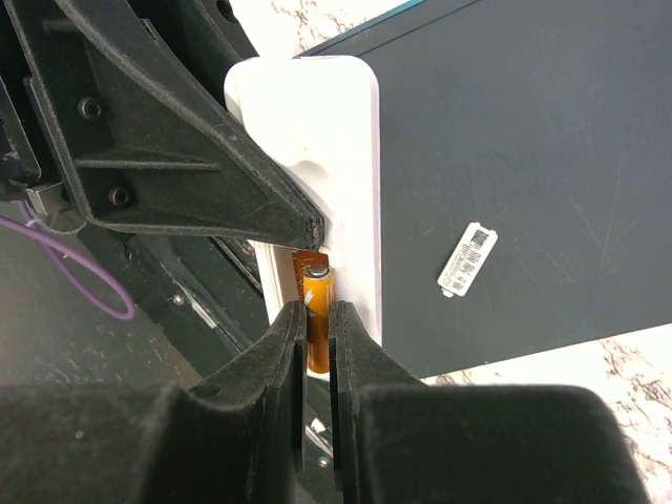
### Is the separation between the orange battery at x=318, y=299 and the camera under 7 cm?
Nope.

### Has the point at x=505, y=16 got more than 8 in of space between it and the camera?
Yep.

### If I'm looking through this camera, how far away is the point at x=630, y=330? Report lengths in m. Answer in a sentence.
The estimated depth of the point at x=630, y=330 from the camera is 0.313 m.

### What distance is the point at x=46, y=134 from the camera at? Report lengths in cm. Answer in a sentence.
The depth of the point at x=46, y=134 is 13.1 cm.

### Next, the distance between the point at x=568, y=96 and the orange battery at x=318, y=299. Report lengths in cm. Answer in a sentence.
The distance of the point at x=568, y=96 from the orange battery at x=318, y=299 is about 26.2 cm.

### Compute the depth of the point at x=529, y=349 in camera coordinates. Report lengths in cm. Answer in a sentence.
The estimated depth of the point at x=529, y=349 from the camera is 33.3 cm.

